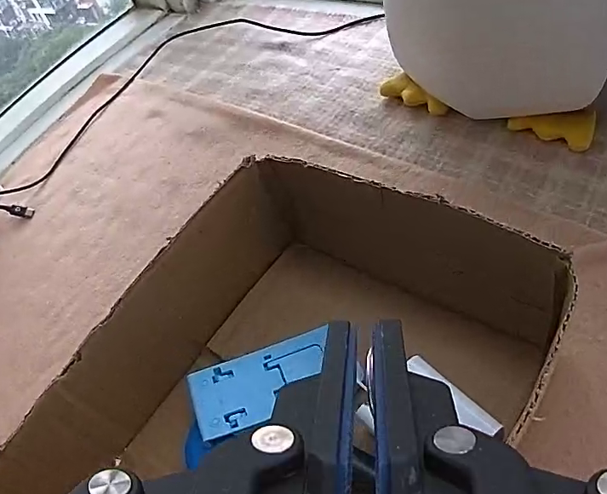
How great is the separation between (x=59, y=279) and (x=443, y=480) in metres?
0.34

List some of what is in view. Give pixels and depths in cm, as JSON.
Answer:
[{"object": "box", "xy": [421, 239], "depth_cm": 21.8}]

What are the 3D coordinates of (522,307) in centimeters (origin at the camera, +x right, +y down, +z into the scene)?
(9.0, 2.7, 20.4)

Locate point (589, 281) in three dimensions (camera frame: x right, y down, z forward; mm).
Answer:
(134, 19, 223)

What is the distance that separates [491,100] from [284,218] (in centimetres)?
14.2

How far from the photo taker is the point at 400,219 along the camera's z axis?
0.721 ft

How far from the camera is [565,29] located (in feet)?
0.77

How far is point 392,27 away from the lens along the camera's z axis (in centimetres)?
31.8

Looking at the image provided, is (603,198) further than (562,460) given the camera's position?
Yes

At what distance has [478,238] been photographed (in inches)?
7.64

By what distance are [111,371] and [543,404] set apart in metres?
0.19

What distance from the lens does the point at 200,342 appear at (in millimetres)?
267

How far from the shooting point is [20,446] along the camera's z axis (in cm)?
20.2

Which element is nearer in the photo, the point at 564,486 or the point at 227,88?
the point at 564,486

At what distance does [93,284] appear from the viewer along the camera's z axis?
337mm

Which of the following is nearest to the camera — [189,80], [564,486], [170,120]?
[564,486]

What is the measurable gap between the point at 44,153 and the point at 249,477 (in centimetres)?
49.5

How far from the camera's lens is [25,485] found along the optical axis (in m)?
0.21
